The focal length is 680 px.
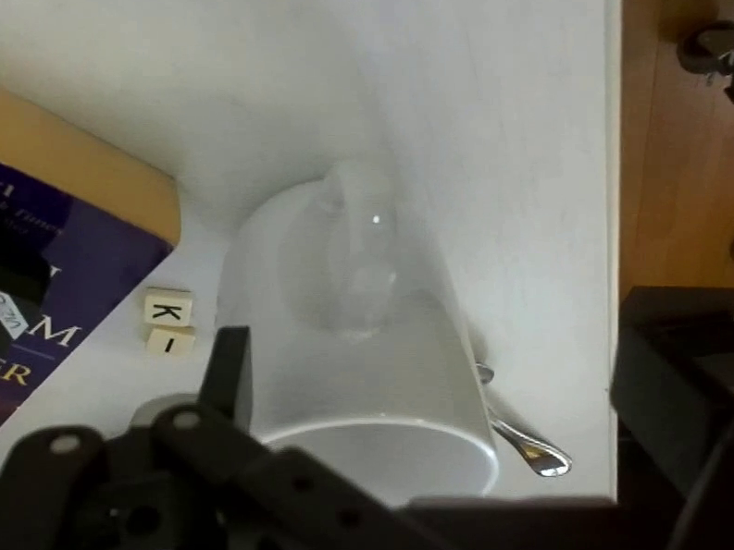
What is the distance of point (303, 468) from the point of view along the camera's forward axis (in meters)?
0.094

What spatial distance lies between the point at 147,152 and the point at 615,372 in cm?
15.1

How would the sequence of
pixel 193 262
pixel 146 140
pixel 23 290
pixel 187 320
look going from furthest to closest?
pixel 187 320, pixel 193 262, pixel 146 140, pixel 23 290

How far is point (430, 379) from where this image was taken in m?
0.170

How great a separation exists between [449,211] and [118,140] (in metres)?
0.117

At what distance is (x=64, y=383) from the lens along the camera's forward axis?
1.022ft

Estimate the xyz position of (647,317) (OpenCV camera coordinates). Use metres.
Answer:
(0.562, 0.085, 1.427)

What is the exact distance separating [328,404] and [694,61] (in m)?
0.916

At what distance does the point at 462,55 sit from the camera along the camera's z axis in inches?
7.94

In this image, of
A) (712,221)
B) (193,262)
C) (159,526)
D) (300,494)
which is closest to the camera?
(300,494)

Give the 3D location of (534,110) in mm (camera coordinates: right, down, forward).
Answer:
(53, -53, 221)

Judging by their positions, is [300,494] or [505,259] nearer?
[300,494]

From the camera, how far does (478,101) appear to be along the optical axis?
0.704 ft

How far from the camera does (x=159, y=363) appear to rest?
0.306 meters

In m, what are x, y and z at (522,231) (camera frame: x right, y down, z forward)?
(0.059, -0.017, 0.264)

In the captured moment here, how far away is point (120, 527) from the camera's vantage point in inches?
4.29

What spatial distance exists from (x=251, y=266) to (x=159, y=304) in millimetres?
83

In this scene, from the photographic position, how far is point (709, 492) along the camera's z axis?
93 mm

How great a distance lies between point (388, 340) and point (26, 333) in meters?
0.141

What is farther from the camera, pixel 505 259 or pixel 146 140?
pixel 505 259

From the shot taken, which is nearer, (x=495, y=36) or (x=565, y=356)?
(x=495, y=36)

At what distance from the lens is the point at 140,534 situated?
0.112m

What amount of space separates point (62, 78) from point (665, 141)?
3.402ft
